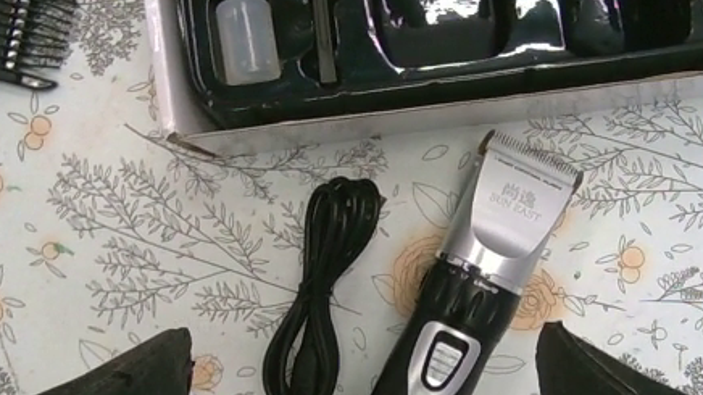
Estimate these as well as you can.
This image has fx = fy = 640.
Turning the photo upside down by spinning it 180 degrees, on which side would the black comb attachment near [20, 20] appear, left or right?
Right.
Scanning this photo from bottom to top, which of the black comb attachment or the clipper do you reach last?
The black comb attachment.
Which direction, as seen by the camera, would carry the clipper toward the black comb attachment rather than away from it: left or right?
Left.
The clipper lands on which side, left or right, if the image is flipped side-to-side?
Left.
